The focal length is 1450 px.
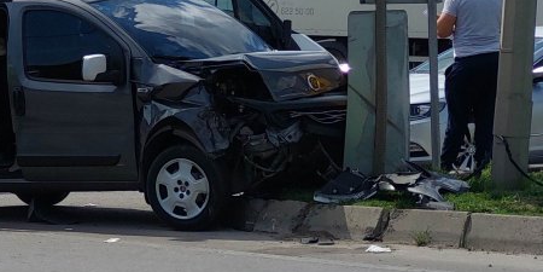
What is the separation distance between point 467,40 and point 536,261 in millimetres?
2965

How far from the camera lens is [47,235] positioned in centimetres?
1081

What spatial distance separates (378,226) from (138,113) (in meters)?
1.99

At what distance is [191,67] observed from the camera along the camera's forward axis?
10.7m

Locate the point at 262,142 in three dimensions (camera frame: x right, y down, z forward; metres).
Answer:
(-0.07, 0.04, 10.47)

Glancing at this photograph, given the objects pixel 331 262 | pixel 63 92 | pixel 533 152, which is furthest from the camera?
pixel 533 152

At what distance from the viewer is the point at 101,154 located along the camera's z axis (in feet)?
35.9

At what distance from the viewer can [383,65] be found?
438 inches

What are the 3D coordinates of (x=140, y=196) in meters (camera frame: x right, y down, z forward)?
(-1.22, 0.56, 13.48)

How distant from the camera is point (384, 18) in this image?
1123cm

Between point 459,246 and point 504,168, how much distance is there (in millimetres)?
1020

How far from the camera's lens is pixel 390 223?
10.1 m

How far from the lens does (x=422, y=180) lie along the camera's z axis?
10523 mm

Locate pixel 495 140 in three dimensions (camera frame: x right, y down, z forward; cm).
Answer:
(160, 3, 1051)

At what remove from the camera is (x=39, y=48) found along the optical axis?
1123cm

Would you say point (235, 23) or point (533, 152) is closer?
point (235, 23)

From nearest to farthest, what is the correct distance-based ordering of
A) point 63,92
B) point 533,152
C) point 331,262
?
point 331,262 → point 63,92 → point 533,152

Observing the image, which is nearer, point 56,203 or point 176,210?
point 176,210

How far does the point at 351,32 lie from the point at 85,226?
8.42 ft

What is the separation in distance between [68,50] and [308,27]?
18.5m

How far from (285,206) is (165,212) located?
2.90ft

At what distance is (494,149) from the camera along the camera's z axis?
10560mm
